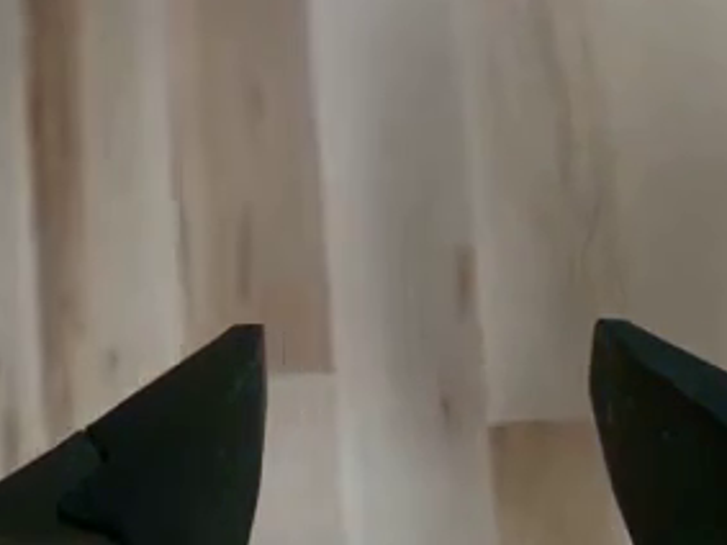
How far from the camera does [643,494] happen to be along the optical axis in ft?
0.302

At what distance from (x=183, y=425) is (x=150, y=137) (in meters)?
0.185

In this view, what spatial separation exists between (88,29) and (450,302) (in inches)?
5.37

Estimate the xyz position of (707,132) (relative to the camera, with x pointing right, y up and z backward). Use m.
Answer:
(0.102, 0.042, -0.245)

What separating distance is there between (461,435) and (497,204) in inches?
2.70

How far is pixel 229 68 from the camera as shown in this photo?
0.809 ft

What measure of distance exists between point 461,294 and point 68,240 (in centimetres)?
11.8

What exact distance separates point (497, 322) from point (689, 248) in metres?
0.061

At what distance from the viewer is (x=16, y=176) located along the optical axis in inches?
9.78

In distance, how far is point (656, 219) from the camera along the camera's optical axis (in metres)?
0.246

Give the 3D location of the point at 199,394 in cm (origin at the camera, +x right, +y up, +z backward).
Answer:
(-1.6, -1.2, -8.5)

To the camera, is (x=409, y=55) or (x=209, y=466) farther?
(x=409, y=55)

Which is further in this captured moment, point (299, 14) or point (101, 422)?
point (299, 14)

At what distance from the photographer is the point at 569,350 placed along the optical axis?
0.247 meters

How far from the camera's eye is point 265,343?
9.77 inches

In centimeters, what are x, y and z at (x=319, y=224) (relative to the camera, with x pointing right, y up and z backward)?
(-1.3, 1.4, -24.7)

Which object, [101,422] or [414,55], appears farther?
[414,55]

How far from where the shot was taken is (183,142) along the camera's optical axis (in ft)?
0.812

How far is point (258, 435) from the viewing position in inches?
3.95

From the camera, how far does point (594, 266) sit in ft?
0.808

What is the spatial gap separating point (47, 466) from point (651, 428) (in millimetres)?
59
